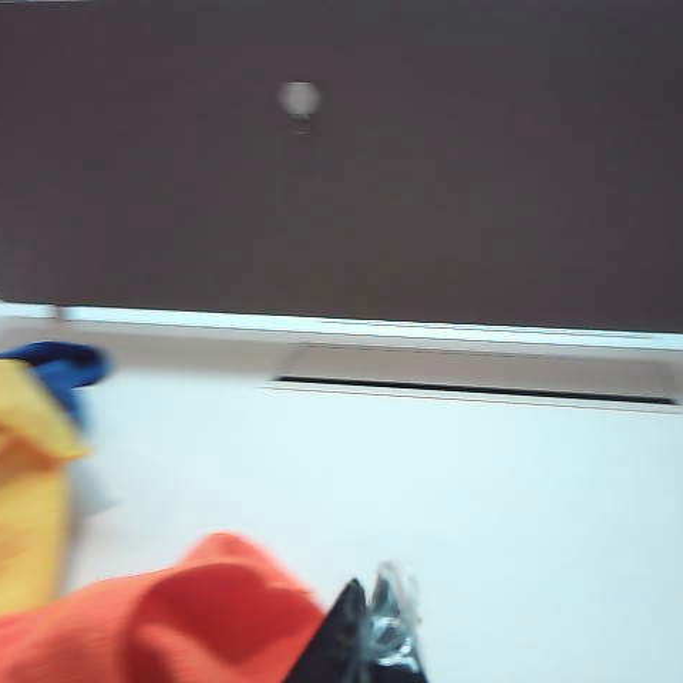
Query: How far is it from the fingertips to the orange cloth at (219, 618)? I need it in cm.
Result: 22.6
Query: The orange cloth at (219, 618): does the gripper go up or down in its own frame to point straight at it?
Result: down
